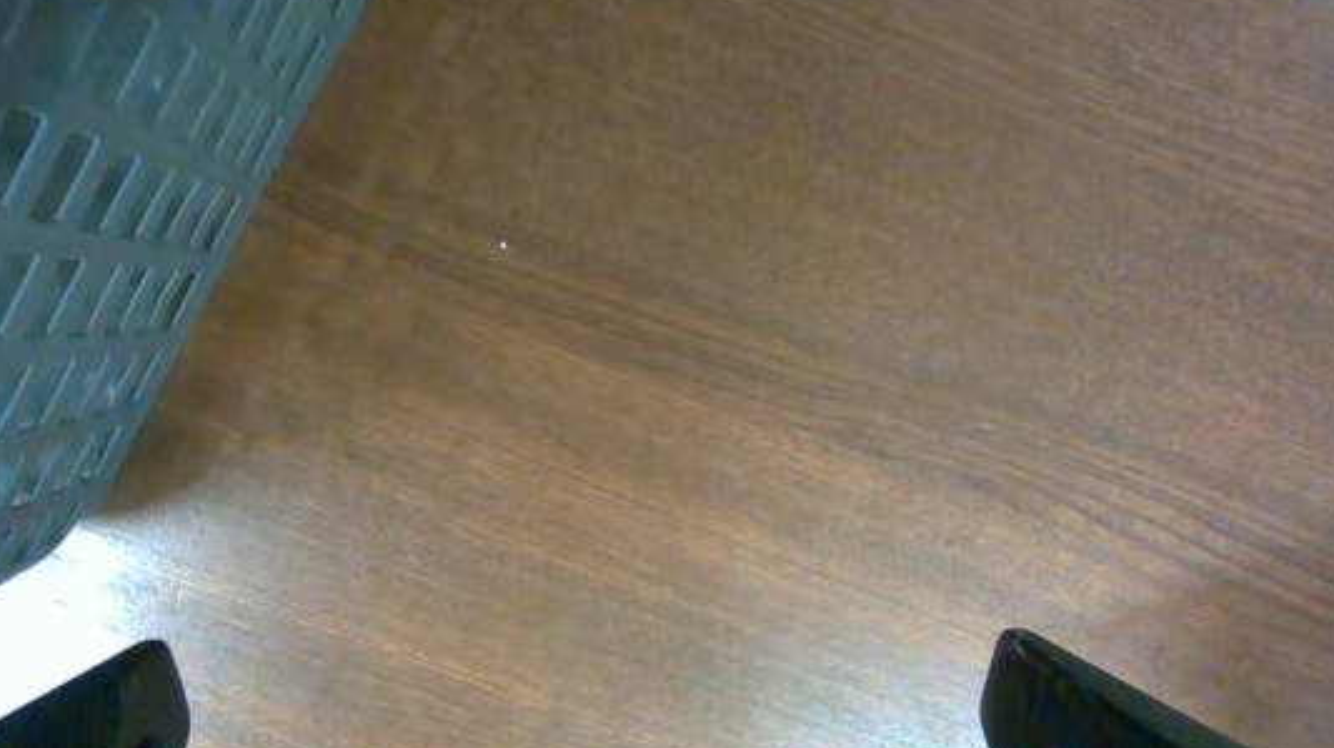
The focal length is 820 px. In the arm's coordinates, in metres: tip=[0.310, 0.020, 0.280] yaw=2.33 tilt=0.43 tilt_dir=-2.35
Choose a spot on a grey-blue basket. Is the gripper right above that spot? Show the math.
Grey-blue basket: at (13, 241)
Going straight down, the gripper lands at: (597, 452)
Gap right in the picture ≈ -0.155 m
Gap up in the picture ≈ 0.070 m
Picture right, in the arm's axes = (cos(yaw), sin(yaw)) = (cos(2.33), sin(2.33)) = (-0.688, 0.725)
Picture up, in the arm's axes = (-sin(yaw), cos(yaw)) = (-0.725, -0.688)
Move = gap right * picture right + gap up * picture up = -0.155 * (-0.688, 0.725) + 0.070 * (-0.725, -0.688) = (0.056, -0.161) m
Goal = tip + move = (0.310, 0.020) + (0.056, -0.161) = (0.366, -0.141) m
Distance to move = sqrt(0.056^2 + (-0.161)^2) = 0.170 m
Lined up (within 0.02 m)? 0.170 >= 0.02, so no
